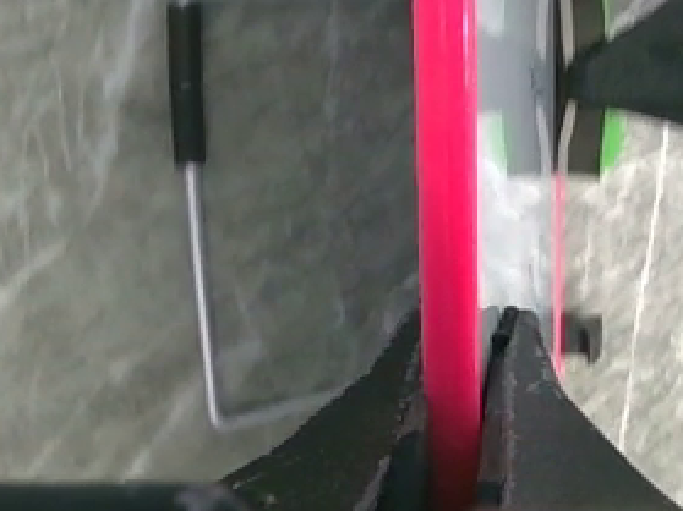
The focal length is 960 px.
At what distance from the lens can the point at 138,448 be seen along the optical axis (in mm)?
342

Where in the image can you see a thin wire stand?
(187,91)

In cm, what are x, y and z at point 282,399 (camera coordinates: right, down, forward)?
(-2.0, 5.3, 36.5)

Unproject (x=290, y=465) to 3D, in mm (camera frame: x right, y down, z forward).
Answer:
(-4, 18, 87)

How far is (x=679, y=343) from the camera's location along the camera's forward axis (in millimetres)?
475

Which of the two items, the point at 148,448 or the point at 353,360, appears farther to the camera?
the point at 353,360

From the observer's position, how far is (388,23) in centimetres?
35.7

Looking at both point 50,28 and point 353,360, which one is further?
point 353,360

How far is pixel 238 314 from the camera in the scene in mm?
350

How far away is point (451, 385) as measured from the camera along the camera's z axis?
0.10 m

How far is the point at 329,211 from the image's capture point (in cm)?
36.0

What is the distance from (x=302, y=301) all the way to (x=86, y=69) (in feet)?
0.36

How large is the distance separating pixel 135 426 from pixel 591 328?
0.632 ft

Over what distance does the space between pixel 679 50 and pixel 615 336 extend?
181 mm

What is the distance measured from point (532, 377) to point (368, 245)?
0.26m

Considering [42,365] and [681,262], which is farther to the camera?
[681,262]

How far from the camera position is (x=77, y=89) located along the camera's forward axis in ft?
1.01

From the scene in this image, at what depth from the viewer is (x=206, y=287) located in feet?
1.12
